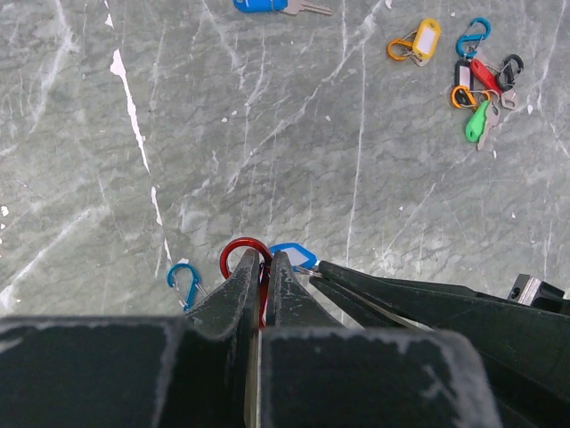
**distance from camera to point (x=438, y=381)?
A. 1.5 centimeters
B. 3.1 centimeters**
B

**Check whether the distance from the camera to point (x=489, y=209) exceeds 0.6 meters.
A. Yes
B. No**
B

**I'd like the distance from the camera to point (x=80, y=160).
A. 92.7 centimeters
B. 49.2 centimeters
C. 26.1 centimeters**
C

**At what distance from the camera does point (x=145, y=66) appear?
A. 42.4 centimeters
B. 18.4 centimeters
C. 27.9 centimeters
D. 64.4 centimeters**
C

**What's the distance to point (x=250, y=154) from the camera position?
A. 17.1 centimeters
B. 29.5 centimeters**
B

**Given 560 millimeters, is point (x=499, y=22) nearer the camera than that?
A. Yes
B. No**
A

